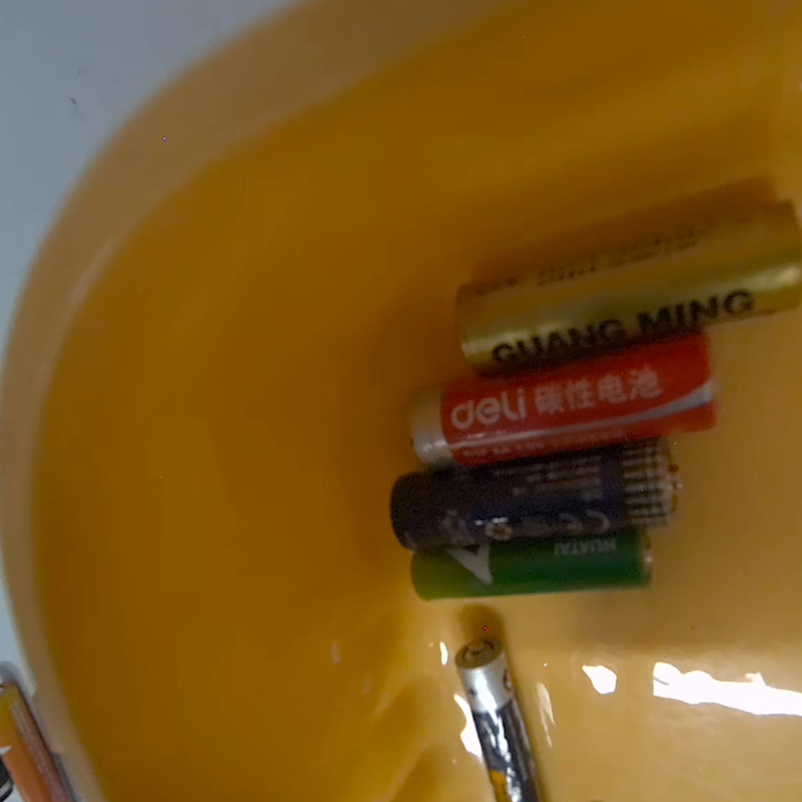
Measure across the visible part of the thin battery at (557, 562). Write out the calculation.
Actual span ≈ 4.2 cm
Endpoints: (411, 572), (650, 557)
Span in pixels = √((650 − 411)² + (572 − 557)²) = 239 px
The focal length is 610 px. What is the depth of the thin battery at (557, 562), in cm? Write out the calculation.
Depth = focal length × actual span ÷ span in pixels = 610 × 4.2 ÷ 239 = 10.7 cm
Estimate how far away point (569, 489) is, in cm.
9.4
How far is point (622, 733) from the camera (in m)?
0.121
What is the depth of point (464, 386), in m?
0.098
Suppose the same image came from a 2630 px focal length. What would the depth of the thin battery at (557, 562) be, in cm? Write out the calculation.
Depth = focal length × actual span ÷ span in pixels = 2630 × 4.2 ÷ 239 = 46.2 cm
